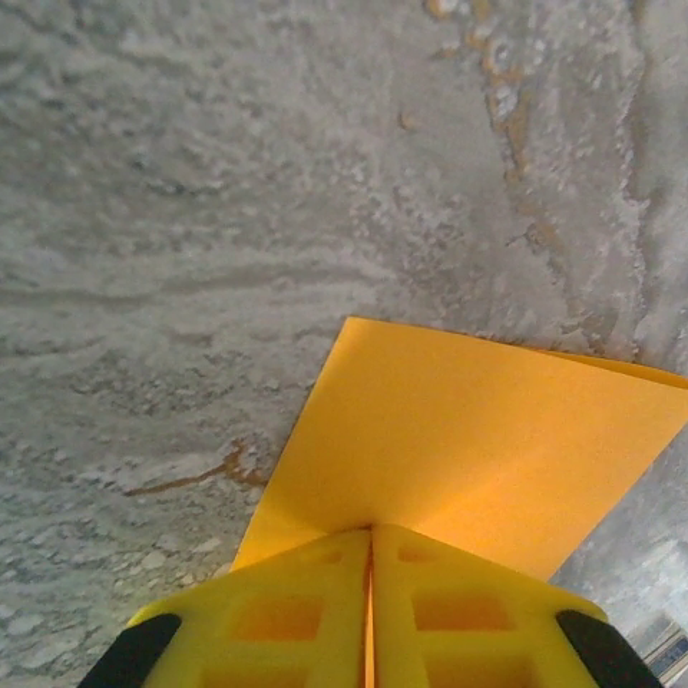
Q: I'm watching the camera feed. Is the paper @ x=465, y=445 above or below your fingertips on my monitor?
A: above
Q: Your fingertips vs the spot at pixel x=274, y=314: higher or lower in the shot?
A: lower
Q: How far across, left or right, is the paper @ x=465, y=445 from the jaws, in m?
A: right by 0.016
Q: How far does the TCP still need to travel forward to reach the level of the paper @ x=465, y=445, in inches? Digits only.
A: 0.2
